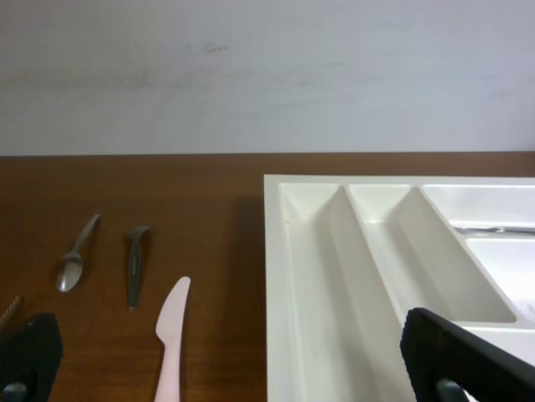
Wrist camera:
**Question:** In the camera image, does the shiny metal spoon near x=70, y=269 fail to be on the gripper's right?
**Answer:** Yes

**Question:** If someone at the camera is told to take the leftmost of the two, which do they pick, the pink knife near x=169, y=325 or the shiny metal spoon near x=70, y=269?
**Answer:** The shiny metal spoon

